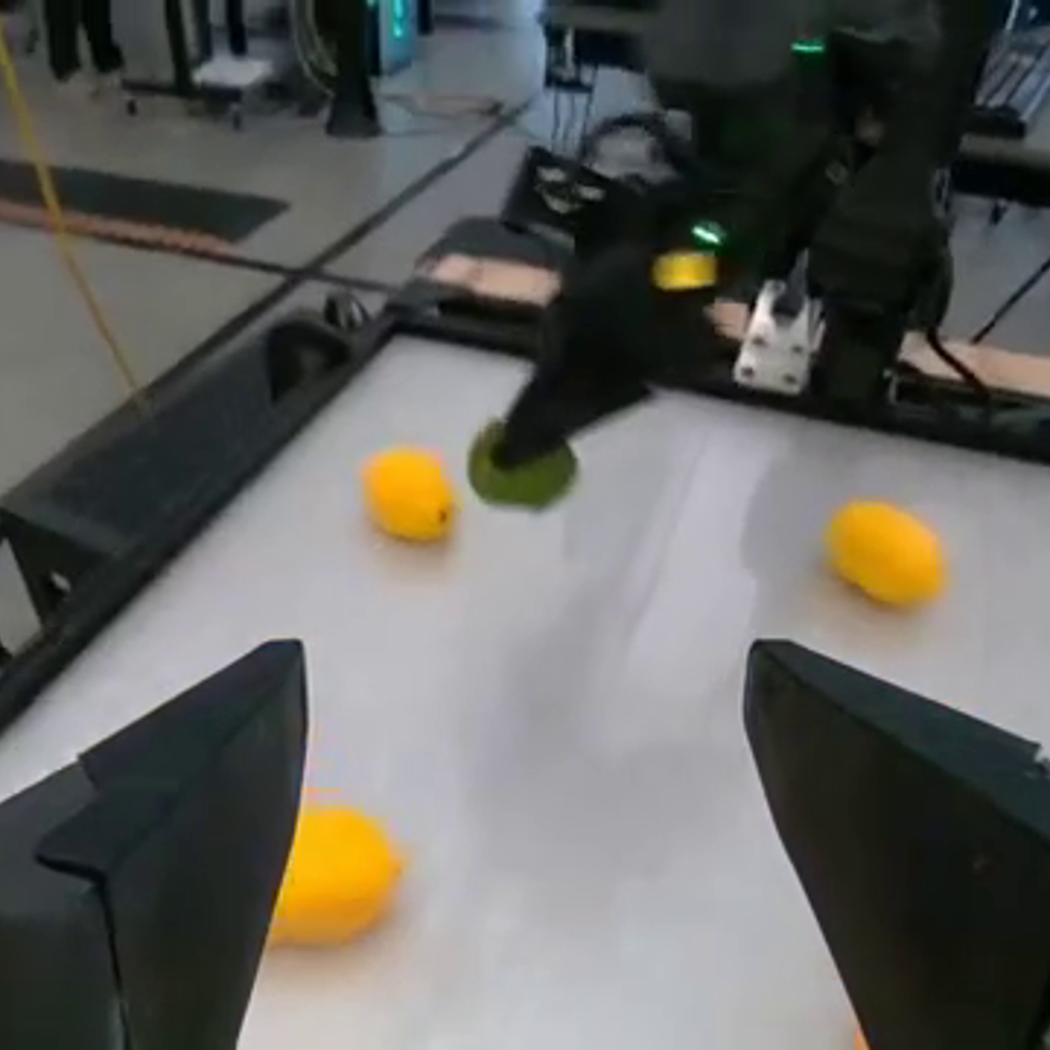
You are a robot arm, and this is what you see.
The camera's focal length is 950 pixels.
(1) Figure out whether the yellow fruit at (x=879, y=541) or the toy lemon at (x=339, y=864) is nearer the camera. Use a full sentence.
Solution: In this photo, of the toy lemon at (x=339, y=864) and the yellow fruit at (x=879, y=541), the one closer to the camera is the toy lemon.
